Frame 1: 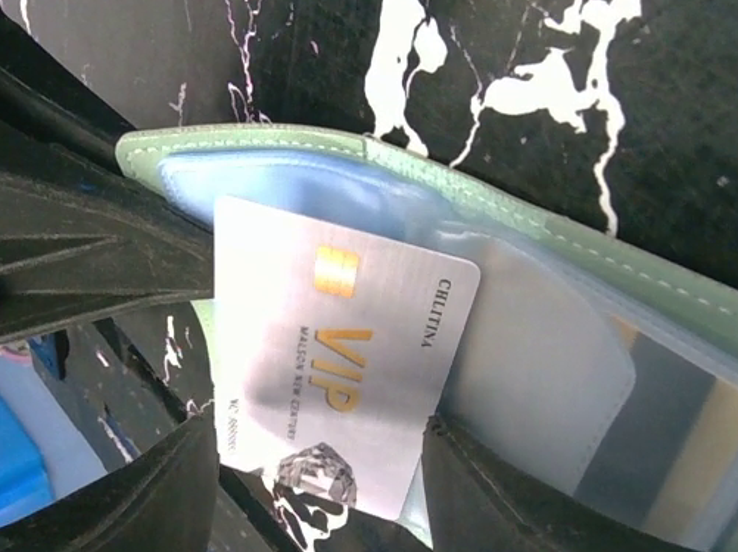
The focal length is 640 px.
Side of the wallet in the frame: right.
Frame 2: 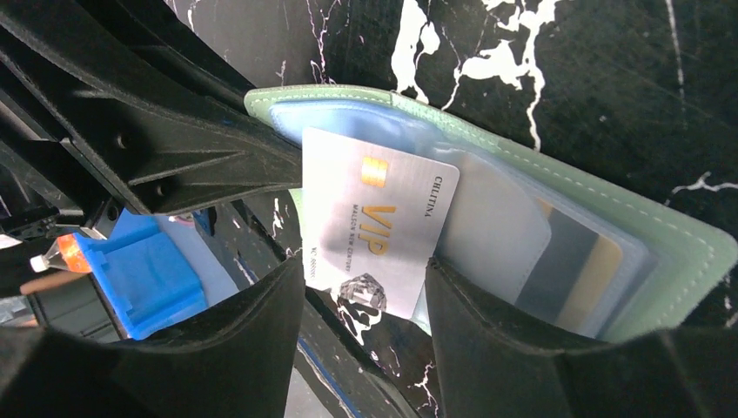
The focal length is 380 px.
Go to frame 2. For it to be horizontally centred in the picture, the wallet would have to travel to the left.
